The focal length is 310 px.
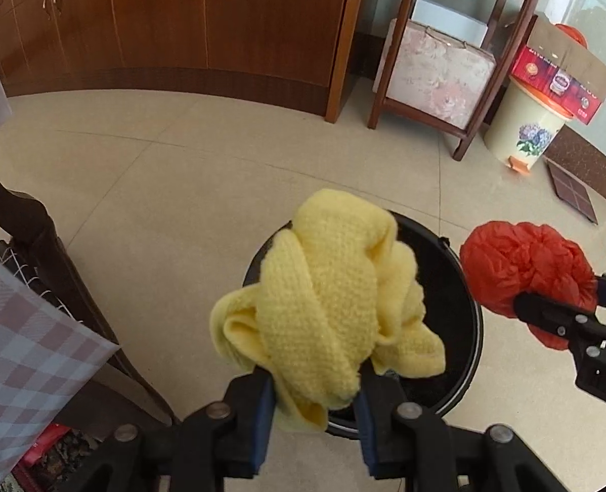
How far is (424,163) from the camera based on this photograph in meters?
0.796

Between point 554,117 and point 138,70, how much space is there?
137.9 centimetres

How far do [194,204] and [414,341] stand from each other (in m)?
0.606

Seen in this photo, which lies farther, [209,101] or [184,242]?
[209,101]

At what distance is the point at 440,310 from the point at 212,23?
35.09 inches

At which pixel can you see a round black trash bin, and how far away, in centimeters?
[458,314], 30.1 centimeters

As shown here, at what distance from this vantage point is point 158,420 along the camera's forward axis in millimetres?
268

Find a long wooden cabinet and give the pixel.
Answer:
(200, 5)

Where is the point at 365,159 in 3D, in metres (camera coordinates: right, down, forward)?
(0.161, -0.228, 0.771)

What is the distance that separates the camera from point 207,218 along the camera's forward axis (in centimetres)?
61.5

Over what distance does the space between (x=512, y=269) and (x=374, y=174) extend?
2.089 feet

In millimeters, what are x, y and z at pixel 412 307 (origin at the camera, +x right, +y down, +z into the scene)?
(40, 22, 108)

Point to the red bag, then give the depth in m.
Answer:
(529, 268), 0.134 m

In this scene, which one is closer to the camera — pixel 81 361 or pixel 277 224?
pixel 81 361

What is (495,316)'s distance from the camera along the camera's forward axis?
0.547 metres

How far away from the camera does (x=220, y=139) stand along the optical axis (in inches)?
30.12

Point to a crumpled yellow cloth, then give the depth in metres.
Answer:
(332, 299), 0.089 metres

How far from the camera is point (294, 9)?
605mm

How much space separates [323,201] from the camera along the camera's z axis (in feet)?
0.336

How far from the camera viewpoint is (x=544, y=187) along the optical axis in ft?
2.797

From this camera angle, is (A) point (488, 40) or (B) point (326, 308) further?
(A) point (488, 40)
